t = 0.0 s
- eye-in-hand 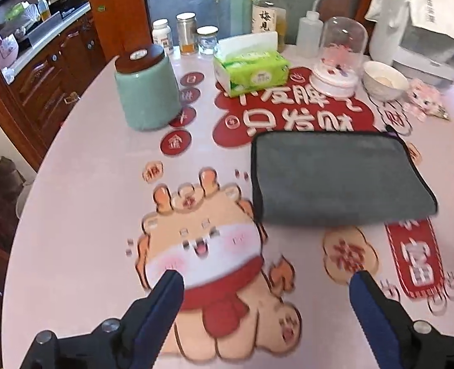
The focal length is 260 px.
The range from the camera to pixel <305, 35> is 56.3 cm.
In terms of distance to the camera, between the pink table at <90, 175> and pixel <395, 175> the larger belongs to the pink table at <90, 175>.
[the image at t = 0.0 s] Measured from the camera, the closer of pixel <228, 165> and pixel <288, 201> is pixel <288, 201>.
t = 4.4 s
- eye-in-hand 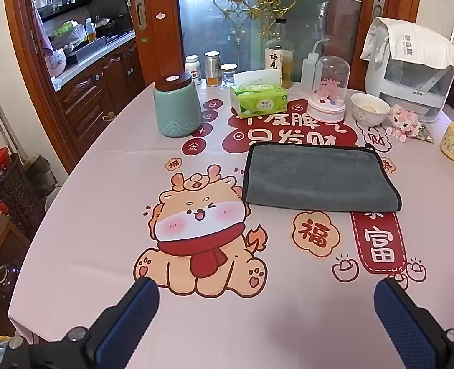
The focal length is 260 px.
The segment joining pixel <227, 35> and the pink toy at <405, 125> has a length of 64.3 cm.
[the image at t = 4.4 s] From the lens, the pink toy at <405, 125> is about 54.0 cm away.
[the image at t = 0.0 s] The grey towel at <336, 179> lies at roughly 36.1 cm from the camera.
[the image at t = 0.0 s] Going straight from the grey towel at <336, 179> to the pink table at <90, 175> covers 41.4 cm.
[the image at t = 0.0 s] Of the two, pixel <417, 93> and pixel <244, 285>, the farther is pixel <417, 93>.
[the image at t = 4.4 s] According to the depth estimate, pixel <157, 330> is 30.8 cm from the camera.
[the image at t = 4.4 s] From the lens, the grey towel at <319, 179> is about 46.7 cm away.
